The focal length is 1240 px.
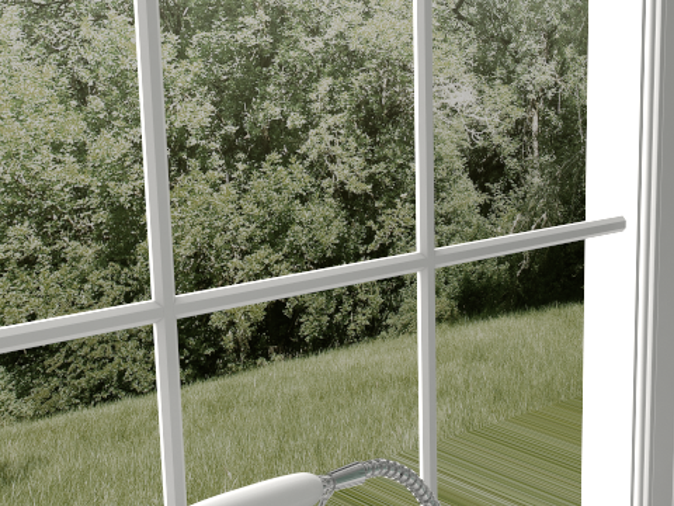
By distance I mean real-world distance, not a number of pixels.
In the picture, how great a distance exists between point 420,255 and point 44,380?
18.3 ft

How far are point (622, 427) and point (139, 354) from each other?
218 inches

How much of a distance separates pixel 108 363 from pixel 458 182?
273cm

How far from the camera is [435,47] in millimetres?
8183

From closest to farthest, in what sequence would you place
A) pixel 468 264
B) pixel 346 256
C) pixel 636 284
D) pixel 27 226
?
pixel 636 284, pixel 27 226, pixel 346 256, pixel 468 264

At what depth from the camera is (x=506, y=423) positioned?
9.02m

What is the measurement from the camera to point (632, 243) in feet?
6.05

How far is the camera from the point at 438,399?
8.67 meters

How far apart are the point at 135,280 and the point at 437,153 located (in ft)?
7.56

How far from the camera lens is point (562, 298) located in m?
9.28

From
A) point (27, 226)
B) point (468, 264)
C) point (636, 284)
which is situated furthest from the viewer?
point (468, 264)

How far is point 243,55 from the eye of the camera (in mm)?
7333

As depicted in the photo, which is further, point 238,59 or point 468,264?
point 468,264

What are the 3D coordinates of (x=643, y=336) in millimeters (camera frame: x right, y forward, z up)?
(468, 1865, -128)

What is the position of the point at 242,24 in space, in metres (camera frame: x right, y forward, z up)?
(-0.54, 7.30, 1.32)

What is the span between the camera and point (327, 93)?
772 cm

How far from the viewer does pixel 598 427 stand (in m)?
1.95

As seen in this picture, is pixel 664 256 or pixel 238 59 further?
pixel 238 59

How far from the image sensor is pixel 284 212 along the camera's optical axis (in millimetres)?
7662

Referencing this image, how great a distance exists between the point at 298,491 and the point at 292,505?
0.02 m

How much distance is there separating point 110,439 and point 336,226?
190cm

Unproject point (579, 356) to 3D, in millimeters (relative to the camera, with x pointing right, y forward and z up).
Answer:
(1874, 9503, -801)

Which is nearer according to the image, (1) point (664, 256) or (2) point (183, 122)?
(1) point (664, 256)
